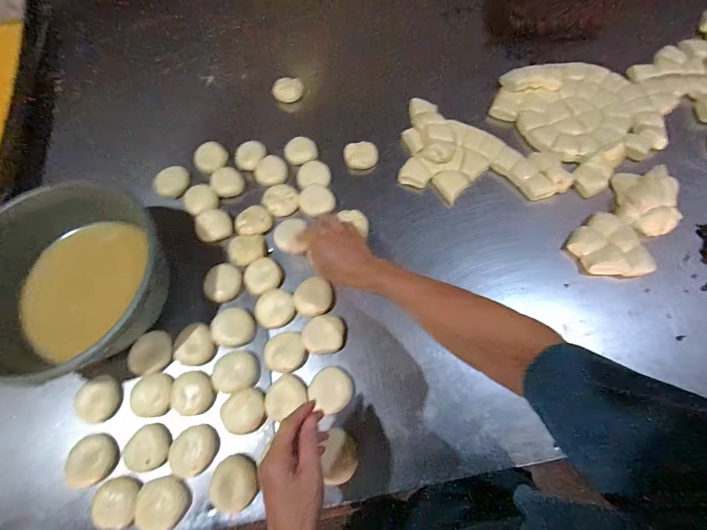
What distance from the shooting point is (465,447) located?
48.4cm

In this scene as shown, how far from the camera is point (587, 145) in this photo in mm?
683

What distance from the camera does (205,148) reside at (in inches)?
26.64

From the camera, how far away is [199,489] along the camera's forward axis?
0.478 metres

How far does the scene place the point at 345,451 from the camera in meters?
0.474

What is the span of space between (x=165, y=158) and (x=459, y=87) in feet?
2.726

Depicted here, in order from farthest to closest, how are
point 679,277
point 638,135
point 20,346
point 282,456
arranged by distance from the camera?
point 638,135, point 679,277, point 20,346, point 282,456

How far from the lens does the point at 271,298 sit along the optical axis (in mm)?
549

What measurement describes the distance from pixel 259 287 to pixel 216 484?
28.8cm

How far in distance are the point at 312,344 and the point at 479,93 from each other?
2.861 ft

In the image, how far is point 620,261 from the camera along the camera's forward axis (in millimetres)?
564

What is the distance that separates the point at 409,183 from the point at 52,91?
74.7 cm

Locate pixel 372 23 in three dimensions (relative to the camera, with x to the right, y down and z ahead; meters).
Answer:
(0.053, -0.661, 0.906)

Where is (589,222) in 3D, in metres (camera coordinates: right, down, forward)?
(0.430, -0.078, 0.604)

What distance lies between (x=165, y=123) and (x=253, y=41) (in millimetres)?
301

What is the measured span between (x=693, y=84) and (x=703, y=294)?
52.4cm

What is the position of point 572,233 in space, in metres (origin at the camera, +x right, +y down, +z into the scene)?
(0.399, -0.057, 0.605)

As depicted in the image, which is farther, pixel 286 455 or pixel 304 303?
pixel 304 303

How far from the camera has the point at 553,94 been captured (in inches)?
28.79

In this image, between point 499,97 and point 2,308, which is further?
point 499,97

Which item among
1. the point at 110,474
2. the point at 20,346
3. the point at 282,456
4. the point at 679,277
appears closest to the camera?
the point at 282,456

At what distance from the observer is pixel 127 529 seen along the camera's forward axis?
46.4 centimetres

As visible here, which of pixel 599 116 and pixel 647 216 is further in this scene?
pixel 599 116
